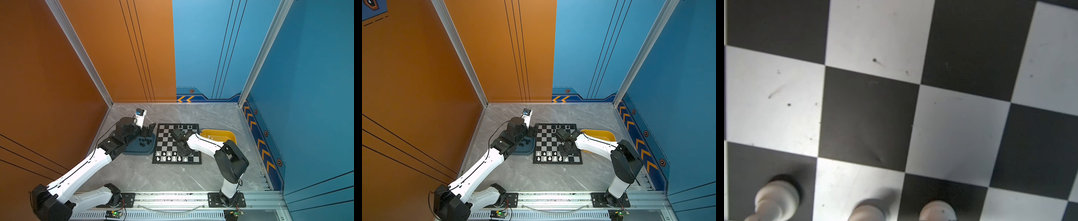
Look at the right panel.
### How far into the scene is the white pawn at pixel 936,211, counting from the camera? (Unit: millimeters) Tell me briefly.
102 millimetres from the camera.

### How far into the scene is the point at 789,183, counting from the camera? (Unit: millimeters) Tell me briefly.
113 millimetres from the camera.

### How far into the scene is the point at 752,9, counting from the camera? (Unit: millimeters) Tell me briefly.
94 millimetres from the camera.

### How far into the scene is the point at 968,128, counting from the camera? (Unit: millimeters) Tell me briefly.
97 millimetres from the camera.

### How far into the scene is the point at 918,146, counting from the camera? (Unit: millimeters) Tell me briefly.
101 millimetres from the camera.

### How far into the scene is the point at 864,163, counting from the camera? (Unit: millimeters) Tell me briefly.
106 millimetres from the camera.

